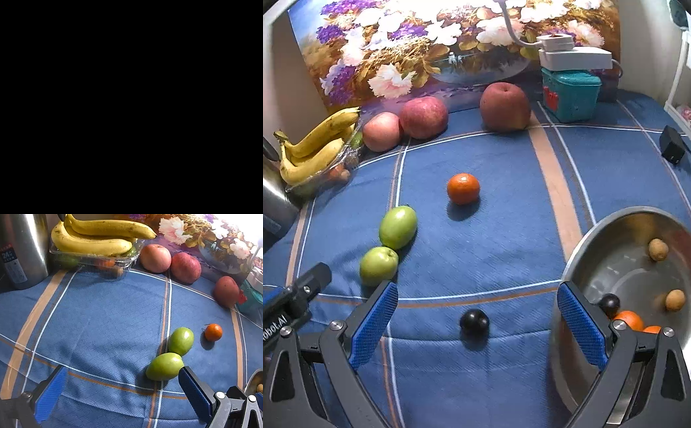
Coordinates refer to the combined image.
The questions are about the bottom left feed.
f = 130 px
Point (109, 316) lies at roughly 21.1 cm from the camera.
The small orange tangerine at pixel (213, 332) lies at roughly 20.7 cm from the camera.
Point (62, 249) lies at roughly 20.0 cm from the camera.
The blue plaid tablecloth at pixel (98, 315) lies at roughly 20.8 cm from the camera.
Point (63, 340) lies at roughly 17.7 cm from the camera.
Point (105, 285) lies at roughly 24.1 cm from the camera.
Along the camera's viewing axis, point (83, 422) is 12.7 cm out.
